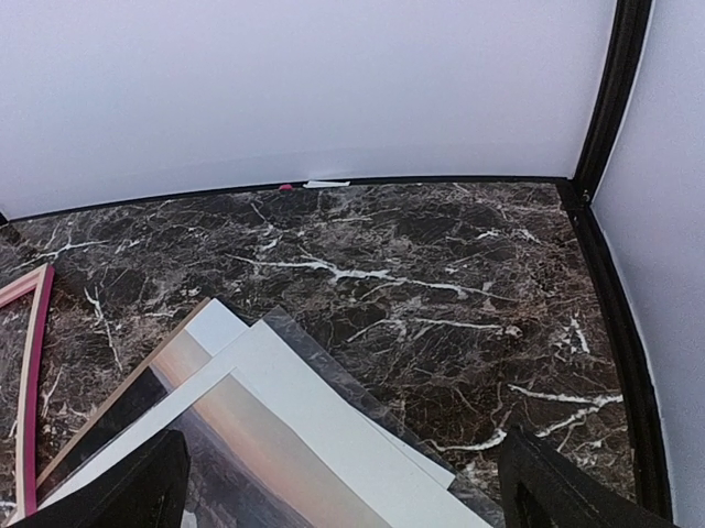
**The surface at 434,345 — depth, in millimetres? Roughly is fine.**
about 336 millimeters

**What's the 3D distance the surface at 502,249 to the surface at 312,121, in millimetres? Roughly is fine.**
about 279 millimeters

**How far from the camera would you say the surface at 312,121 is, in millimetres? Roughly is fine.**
about 456 millimeters

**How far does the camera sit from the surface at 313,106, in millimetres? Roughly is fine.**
about 437 millimeters

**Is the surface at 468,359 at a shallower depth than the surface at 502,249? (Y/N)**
Y

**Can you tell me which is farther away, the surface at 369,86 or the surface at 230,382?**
the surface at 369,86

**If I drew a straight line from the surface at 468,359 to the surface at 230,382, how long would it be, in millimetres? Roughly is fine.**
about 222 millimeters

